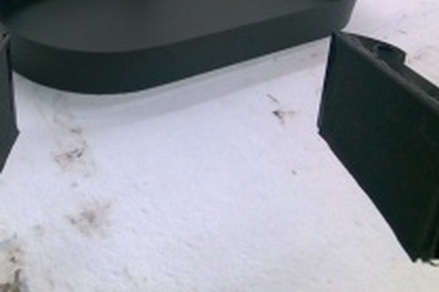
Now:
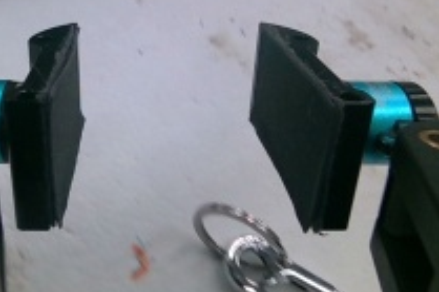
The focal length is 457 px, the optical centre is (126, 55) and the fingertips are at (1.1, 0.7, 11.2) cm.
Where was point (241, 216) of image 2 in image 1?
out of view
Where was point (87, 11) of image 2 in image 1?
[236, 131]
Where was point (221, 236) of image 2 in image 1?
out of view
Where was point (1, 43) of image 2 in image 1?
[165, 157]
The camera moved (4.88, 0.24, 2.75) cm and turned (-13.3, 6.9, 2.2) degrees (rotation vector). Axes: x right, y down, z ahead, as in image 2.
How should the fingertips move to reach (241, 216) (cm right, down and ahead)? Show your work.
Same point in image 1: out of view, so can't triangulate
Depth by eye ≈ 15.9 cm
Right of the camera = (x − centre x) × depth ÷ focal length = (241 − 126) × 15.9 ÷ 457 = 4.0 cm
Down from the camera = (y − centre y) × depth ÷ focal length = (216 − 55) × 15.9 ÷ 457 = 5.6 cm
Offset = (right, down, depth) − fingertips = (4.0, 5.6, 15.9) − (1.1, 0.7, 11.2) = (2.9, 4.9, 4.7) cm
Is that point where the fingertips would close? no
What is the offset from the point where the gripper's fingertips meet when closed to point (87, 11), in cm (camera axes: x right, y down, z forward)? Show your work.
Same point in image 1: (236, 131)
Lens distortion: small
Without the rotation = (236, 131) rotated by (13.3, -6.9, -2.2) degrees = (179, 21)
Disparity in x = 179 − 87 = 92 px
Pixels from centre = 179 − 126 = 53 px
Depth = (focal length × move right − pixels from centre × move ahead) ÷ disparity = (457 × 4.88 − 53 × 2.75) ÷ 92 = (2230.16 − 145.75) ÷ 92 = 2084.41 ÷ 92 = 22.7 cm
Right of the camera = (x − centre x) × depth ÷ focal length = (87 − 126) × 22.7 ÷ 457 = -1.9 cm
Down from the camera = (y − centre y) × depth ÷ focal length = (11 − 55) × 22.7 ÷ 457 = -2.2 cm
Offset = (right, down, depth) − fingertips = (-1.9, -2.2, 22.7) − (1.1, 0.7, 11.2) = (-3.0, -2.9, 11.5) cm
Is that point where the fingertips would close? no
